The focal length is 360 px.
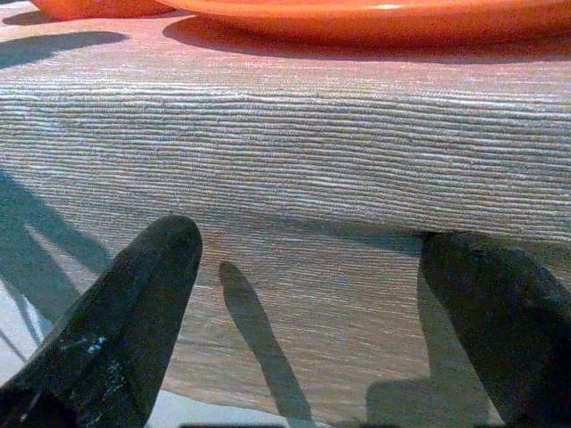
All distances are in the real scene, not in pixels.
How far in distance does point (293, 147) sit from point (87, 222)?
0.268 feet

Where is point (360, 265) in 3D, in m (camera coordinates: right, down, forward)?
(0.022, 0.016, 0.105)

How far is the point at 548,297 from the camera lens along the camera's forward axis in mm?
64

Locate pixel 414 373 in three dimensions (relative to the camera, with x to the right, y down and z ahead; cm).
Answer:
(4.7, 6.1, 13.3)

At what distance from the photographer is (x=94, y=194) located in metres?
0.111

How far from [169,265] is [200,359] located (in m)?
0.115

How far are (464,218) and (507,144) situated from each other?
0.064 feet

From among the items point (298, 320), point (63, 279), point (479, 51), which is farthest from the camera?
point (63, 279)

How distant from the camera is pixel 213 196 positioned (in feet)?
0.325

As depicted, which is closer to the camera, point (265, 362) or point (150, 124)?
point (150, 124)

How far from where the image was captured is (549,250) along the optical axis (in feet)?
0.263

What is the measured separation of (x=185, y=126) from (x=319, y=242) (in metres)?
0.048

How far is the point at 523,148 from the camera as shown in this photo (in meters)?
0.070

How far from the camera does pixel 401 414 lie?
157 mm

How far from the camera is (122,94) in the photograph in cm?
8.8

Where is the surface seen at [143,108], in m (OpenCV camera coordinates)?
(-0.035, -0.025, 0.087)

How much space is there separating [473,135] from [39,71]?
0.381 ft

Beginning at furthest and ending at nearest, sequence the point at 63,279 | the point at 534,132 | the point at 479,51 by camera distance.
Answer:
the point at 63,279 → the point at 479,51 → the point at 534,132

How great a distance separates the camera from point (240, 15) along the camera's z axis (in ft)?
0.323

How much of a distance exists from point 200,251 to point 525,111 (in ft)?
0.287

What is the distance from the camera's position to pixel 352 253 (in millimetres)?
102

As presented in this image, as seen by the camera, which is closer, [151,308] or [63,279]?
[151,308]
